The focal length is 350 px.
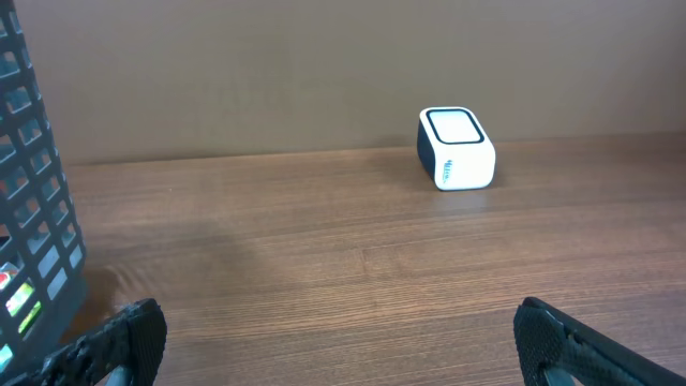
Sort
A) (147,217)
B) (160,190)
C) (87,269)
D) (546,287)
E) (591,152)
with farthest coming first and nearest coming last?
(591,152), (160,190), (147,217), (87,269), (546,287)

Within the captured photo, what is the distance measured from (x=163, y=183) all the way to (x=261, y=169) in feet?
0.489

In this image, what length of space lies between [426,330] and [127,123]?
0.563m

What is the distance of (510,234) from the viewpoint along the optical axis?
0.416 metres

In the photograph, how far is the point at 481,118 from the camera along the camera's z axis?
2.126 feet

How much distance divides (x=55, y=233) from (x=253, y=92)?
1.189 ft

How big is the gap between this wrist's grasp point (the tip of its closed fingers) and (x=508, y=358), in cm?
24.5

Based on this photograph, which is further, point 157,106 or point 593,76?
point 593,76

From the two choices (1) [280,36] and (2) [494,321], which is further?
(1) [280,36]

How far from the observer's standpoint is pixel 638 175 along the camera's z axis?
544 mm

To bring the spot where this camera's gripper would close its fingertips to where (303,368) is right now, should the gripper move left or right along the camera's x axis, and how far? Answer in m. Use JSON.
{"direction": "left", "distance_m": 0.030}

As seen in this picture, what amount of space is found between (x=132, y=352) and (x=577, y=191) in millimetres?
572

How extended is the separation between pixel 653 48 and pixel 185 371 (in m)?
0.859

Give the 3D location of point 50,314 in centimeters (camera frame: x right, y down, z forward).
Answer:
(-23.4, 9.6, 27.5)

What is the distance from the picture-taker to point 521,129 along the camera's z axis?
67.0cm

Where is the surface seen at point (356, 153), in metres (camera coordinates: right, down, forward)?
(0.022, -0.071, 0.622)

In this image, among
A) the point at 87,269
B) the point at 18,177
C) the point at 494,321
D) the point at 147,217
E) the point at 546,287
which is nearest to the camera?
the point at 18,177

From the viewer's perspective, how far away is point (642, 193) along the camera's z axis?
0.495m

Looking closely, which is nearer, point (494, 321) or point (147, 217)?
point (494, 321)

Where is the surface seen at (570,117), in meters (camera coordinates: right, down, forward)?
(0.440, -0.148, 0.669)

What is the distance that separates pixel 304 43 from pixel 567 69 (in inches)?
18.41

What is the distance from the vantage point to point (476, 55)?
1.917 feet

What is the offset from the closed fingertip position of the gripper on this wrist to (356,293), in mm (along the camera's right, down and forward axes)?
(13, 63, 242)

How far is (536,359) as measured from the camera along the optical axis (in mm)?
85

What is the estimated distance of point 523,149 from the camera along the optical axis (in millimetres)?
630

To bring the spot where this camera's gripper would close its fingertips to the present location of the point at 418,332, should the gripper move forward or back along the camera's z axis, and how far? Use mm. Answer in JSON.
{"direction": "forward", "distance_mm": 202}

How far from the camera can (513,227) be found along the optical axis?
0.426 m
